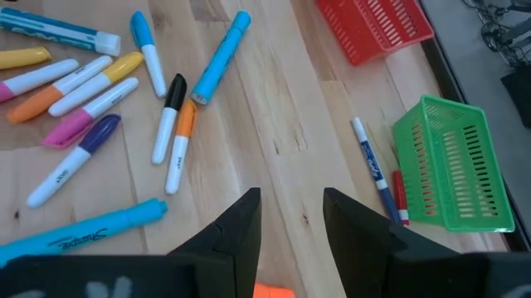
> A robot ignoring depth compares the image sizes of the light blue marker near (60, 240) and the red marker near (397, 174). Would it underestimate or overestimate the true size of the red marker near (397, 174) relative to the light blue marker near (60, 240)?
underestimate
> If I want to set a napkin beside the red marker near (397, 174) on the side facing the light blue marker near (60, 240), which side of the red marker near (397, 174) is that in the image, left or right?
left
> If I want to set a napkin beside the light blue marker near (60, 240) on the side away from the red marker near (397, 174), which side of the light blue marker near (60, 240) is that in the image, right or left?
left
